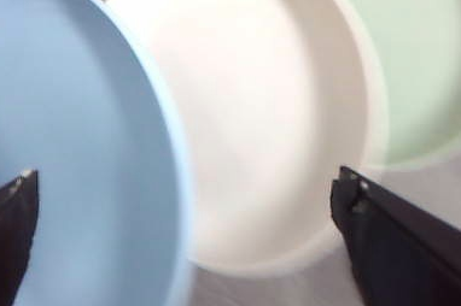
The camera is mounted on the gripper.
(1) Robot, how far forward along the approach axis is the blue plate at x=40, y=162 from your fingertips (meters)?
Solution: About 0.131 m.
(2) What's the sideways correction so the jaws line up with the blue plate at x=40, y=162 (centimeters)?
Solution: 7.5 cm to the left.
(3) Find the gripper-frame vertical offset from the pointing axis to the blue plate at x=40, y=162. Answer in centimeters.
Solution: 6.7 cm down.
